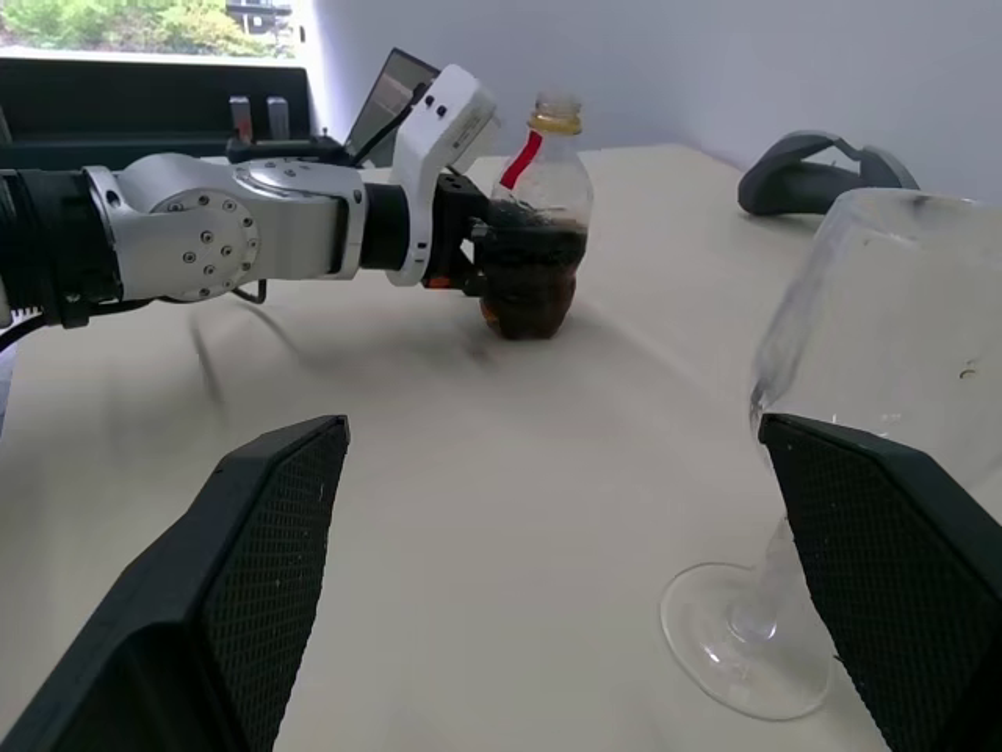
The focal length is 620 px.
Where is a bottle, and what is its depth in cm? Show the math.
Pixel: (540, 196)
Edge pixels: (518, 339), (560, 95)
Apparent span = sqrt((560 - 518)^2 + (339 - 95)^2) = 248 px
Actual span: about 15.1 cm
Depth = focal length * actual span / apparent span = 620 * 15.1 / 248 = 37.8 cm
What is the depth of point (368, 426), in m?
0.328
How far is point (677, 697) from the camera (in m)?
0.221
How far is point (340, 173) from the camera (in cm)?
33.7
